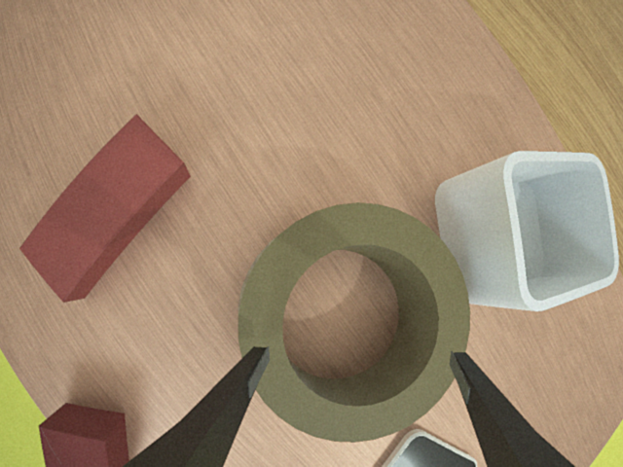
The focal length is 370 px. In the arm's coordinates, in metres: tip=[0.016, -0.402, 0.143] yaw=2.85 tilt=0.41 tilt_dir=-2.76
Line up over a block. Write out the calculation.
Block: pixel (103, 209)
Spot straight below the gripper: (320, 330)
Error right in the picture ~ -0.115 m
Error up in the picture ~ 0.057 m
Picture right, in the arm's axes = (cos(yaw), sin(yaw)) = (cos(2.85), sin(2.85)) = (-0.958, 0.287)
Picture up, in the arm's axes = (-sin(yaw), cos(yaw)) = (-0.287, -0.958)
Move = error right * picture right + error up * picture up = -0.115 * (-0.958, 0.287) + 0.057 * (-0.287, -0.958) = (0.094, -0.088) m
New position = tip + move = (0.016, -0.402) + (0.094, -0.088) = (0.110, -0.490) m
Distance to move = sqrt(0.094**2 + (-0.088)**2) = 0.129 m
Lined up before the move (within 0.02 m)? 0.129 >= 0.02, so no
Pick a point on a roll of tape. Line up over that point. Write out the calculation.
Roll of tape: pixel (413, 343)
Spot straight below the gripper: (320, 330)
Error right in the picture ~ 0.046 m
Error up in the picture ~ -0.005 m
Picture right, in the arm's axes = (cos(yaw), sin(yaw)) = (cos(2.85), sin(2.85)) = (-0.958, 0.287)
Picture up, in the arm's axes = (-sin(yaw), cos(yaw)) = (-0.287, -0.958)
Move = error right * picture right + error up * picture up = 0.046 * (-0.958, 0.287) + (-0.005) * (-0.287, -0.958) = (-0.043, 0.018) m
New position = tip + move = (0.016, -0.402) + (-0.043, 0.018) = (-0.027, -0.384) m
Distance to move = sqrt((-0.043)**2 + 0.018**2) = 0.047 m
Lined up before the move (within 0.02 m)? 0.047 >= 0.02, so no
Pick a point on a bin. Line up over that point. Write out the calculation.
Bin: pixel (548, 229)
Spot straight below the gripper: (320, 330)
Error right in the picture ~ 0.167 m
Error up in the picture ~ 0.068 m
Picture right, in the arm's axes = (cos(yaw), sin(yaw)) = (cos(2.85), sin(2.85)) = (-0.958, 0.287)
Picture up, in the arm's axes = (-sin(yaw), cos(yaw)) = (-0.287, -0.958)
Move = error right * picture right + error up * picture up = 0.167 * (-0.958, 0.287) + 0.068 * (-0.287, -0.958) = (-0.180, -0.017) m
New position = tip + move = (0.016, -0.402) + (-0.180, -0.017) = (-0.164, -0.419) m
Distance to move = sqrt((-0.180)**2 + (-0.017)**2) = 0.181 m
Lined up before the move (within 0.02 m)? 0.181 >= 0.02, so no
